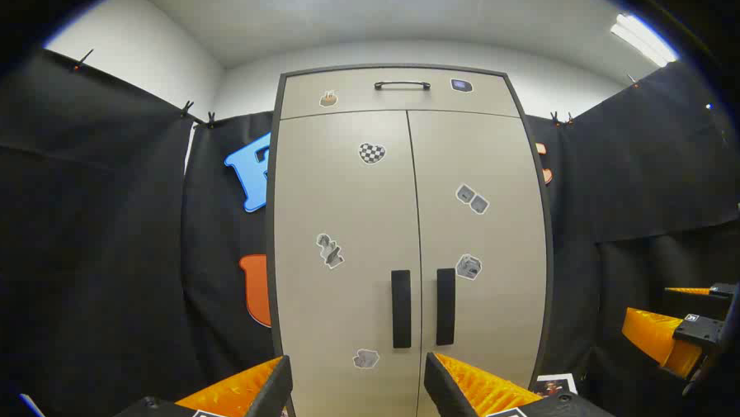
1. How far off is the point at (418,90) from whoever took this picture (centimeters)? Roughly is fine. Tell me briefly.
From where the picture was taken, the point at (418,90) is about 52 cm away.
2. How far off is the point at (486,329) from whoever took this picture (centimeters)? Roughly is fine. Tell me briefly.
From where the picture was taken, the point at (486,329) is about 42 cm away.
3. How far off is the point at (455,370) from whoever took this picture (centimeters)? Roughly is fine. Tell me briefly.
From where the picture was taken, the point at (455,370) is about 11 cm away.
